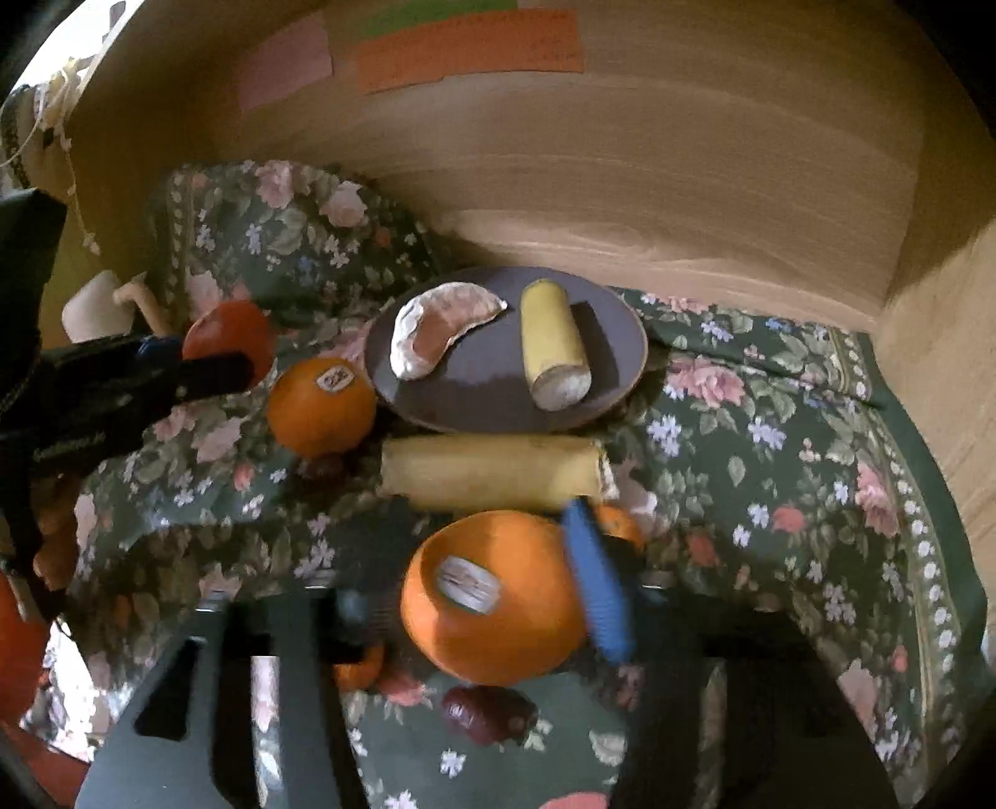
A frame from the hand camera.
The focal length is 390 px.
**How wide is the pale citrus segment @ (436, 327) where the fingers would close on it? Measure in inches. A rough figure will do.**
I'd estimate 2 inches.

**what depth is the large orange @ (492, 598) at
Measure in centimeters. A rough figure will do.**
The camera is 10 centimeters from the large orange @ (492, 598).

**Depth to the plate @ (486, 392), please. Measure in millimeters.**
I'd say 235 millimeters.

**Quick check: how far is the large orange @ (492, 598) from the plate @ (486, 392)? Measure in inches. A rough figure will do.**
Approximately 6 inches.

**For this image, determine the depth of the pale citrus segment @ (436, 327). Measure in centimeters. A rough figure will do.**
26 centimeters, roughly.

